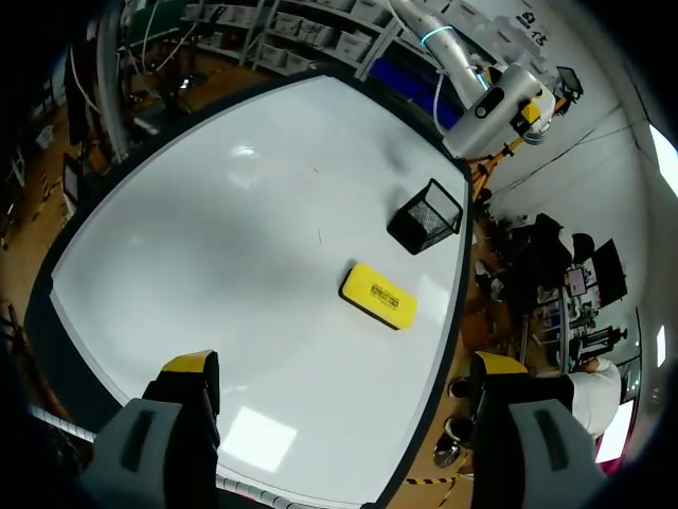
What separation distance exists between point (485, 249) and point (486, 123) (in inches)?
88.82

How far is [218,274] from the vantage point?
0.234m

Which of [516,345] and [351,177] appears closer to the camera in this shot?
[351,177]

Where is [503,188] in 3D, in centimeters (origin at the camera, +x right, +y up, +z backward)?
(187.9, 84.1, -205.4)

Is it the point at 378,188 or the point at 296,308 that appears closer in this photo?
the point at 296,308

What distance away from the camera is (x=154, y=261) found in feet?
0.651

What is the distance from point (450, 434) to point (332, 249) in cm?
153.2

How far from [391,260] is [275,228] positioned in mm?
184

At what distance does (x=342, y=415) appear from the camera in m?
0.230

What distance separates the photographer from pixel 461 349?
1372mm

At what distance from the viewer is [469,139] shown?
242 mm

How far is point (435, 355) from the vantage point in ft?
1.053

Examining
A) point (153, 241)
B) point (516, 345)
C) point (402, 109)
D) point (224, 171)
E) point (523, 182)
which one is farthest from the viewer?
point (523, 182)

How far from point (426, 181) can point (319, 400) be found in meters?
0.504

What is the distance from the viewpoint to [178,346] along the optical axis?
18.2 cm

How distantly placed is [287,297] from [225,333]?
0.088 m

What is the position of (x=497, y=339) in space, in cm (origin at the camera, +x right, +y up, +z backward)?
(135.4, -71.3, -155.0)

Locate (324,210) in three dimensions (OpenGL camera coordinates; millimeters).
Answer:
(-30, 74, -333)

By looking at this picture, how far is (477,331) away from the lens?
1484 millimetres

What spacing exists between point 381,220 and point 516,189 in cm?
261.9

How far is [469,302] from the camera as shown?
1582mm

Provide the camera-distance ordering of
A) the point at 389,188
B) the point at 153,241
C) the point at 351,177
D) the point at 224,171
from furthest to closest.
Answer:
1. the point at 389,188
2. the point at 351,177
3. the point at 224,171
4. the point at 153,241

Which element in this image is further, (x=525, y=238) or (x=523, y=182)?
(x=523, y=182)
